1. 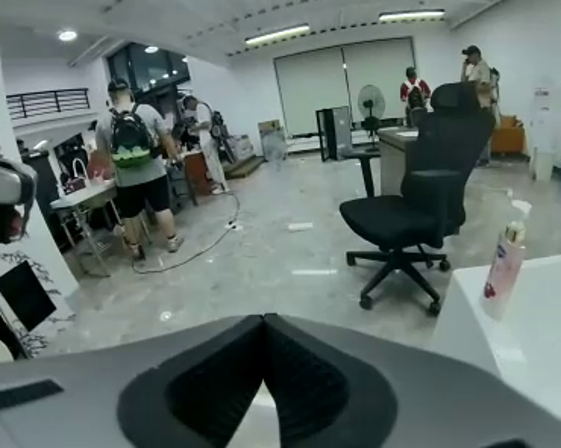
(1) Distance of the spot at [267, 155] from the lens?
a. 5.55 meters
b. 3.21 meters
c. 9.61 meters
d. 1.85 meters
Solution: a
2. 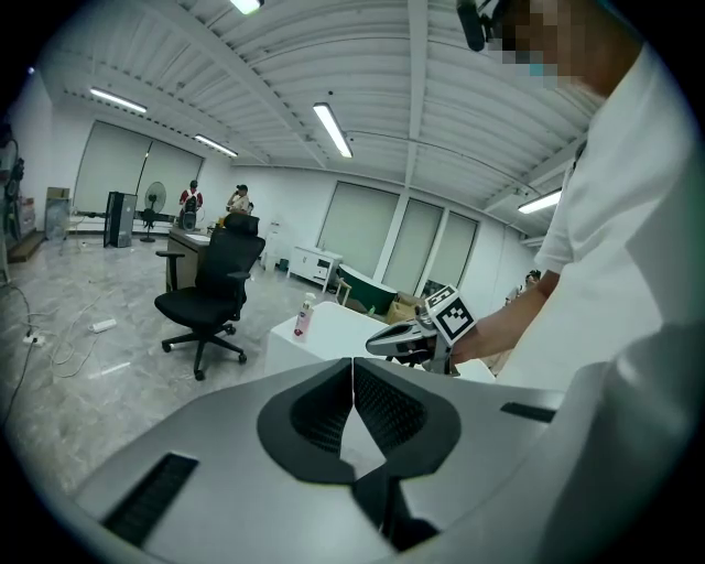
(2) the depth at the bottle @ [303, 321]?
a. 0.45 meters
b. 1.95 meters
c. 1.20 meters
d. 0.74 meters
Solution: d
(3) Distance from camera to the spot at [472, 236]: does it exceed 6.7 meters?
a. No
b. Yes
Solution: a
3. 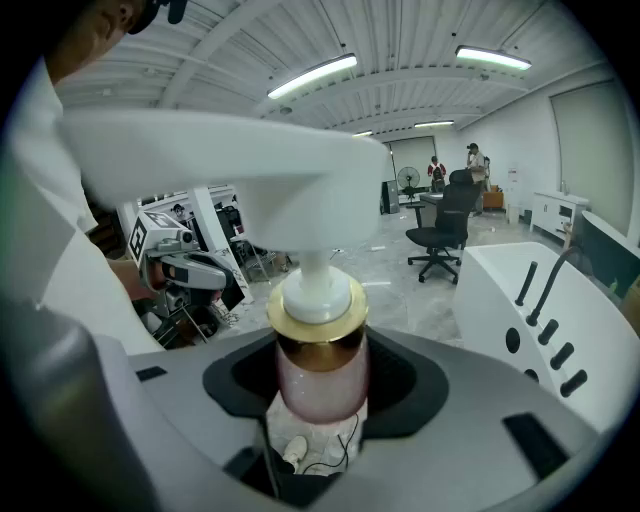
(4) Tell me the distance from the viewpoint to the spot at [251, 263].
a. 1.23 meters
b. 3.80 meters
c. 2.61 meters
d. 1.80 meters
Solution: c
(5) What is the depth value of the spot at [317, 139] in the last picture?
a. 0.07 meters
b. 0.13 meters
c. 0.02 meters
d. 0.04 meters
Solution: d
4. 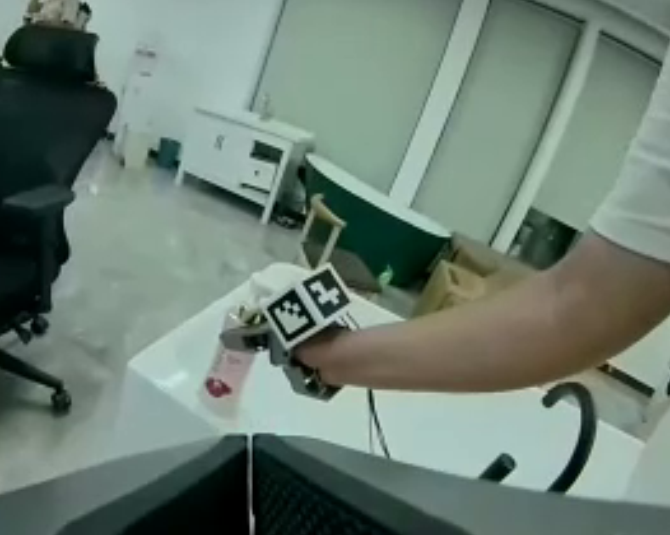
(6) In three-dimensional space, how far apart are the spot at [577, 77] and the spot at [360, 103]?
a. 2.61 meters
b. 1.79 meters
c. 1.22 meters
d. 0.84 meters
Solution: b
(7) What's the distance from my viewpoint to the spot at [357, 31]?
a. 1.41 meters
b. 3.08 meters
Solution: b
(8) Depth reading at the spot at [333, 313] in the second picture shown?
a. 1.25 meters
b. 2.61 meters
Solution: a
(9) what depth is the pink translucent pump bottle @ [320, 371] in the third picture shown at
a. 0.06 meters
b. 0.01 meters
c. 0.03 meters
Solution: a
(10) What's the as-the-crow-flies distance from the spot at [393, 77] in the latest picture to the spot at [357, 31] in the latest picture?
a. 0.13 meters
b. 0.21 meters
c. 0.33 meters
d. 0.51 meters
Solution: d
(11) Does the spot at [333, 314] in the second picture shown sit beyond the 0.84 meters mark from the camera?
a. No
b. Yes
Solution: b
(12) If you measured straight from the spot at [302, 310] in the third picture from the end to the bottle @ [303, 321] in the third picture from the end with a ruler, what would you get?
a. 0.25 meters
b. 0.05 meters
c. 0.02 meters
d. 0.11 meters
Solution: b
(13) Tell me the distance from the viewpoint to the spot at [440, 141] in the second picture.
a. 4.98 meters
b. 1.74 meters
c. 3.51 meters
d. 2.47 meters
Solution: b
